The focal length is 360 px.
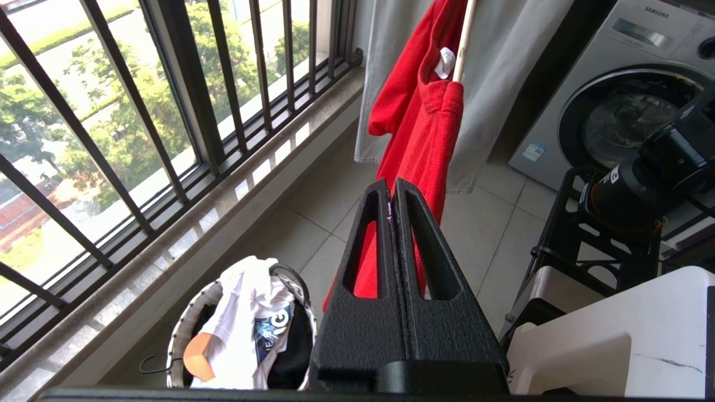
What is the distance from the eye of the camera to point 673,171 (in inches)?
17.33

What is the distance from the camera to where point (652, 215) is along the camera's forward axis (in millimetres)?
501

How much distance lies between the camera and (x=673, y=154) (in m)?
0.44

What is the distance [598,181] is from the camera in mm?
579

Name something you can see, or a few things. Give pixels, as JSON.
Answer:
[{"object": "basket", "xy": [186, 329]}]

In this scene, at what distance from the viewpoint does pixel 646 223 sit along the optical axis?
1.723ft

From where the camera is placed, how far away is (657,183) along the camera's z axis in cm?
47.1

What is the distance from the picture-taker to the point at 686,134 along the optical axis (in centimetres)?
42.5

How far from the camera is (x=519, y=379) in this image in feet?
1.27
